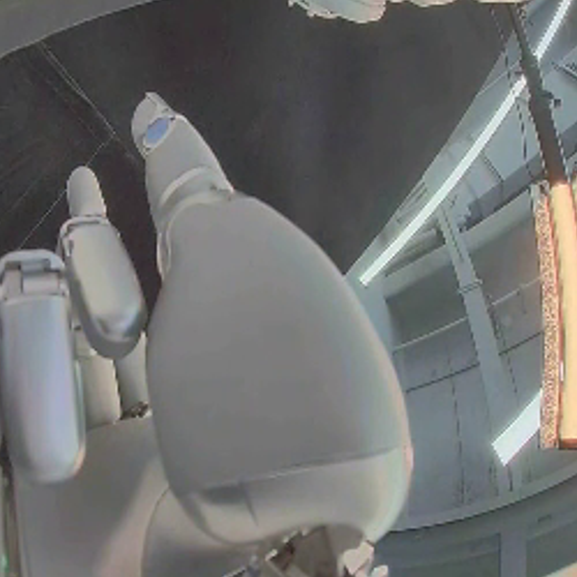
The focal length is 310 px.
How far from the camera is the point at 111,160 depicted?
0.735 m

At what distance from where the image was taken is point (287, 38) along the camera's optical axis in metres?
0.853

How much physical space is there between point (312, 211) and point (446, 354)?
2.262 m

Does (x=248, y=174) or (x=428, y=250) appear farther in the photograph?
(x=428, y=250)

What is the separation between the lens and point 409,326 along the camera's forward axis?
3.037 meters

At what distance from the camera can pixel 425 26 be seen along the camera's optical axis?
37.82 inches

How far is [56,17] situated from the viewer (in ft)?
0.798

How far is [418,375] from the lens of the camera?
9.663ft

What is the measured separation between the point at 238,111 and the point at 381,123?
53.4 cm

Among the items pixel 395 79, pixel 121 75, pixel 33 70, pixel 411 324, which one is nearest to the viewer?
pixel 33 70

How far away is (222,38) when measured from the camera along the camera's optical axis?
795 mm

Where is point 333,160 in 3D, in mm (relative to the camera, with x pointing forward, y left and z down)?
(1107, -175, -358)

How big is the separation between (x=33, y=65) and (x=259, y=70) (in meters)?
0.681

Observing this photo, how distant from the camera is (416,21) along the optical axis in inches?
36.97

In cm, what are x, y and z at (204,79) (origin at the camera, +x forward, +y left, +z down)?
(84.1, 23.2, -51.3)

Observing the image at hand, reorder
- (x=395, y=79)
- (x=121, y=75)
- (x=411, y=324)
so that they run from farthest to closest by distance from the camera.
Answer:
(x=411, y=324), (x=395, y=79), (x=121, y=75)

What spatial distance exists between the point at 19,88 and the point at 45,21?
0.503 m

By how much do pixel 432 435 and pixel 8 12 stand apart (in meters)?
3.210

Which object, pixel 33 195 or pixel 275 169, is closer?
pixel 33 195

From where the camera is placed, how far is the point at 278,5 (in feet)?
2.601

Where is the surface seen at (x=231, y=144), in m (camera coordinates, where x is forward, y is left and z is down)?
(0.972, 0.173, -0.380)

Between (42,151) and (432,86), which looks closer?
(42,151)

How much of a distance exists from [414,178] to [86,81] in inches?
48.88
